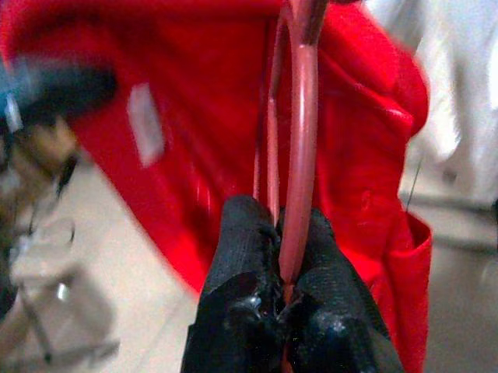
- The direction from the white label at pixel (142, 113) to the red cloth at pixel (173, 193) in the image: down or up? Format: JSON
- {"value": "down"}
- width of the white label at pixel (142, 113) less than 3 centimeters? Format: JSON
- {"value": true}
